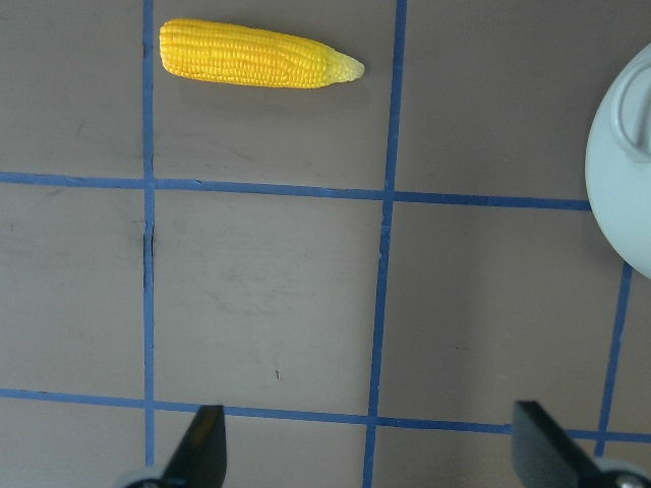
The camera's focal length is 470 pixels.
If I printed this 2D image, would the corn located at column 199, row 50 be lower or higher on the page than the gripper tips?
higher
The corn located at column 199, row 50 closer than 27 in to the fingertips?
yes
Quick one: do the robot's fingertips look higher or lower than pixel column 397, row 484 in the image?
higher
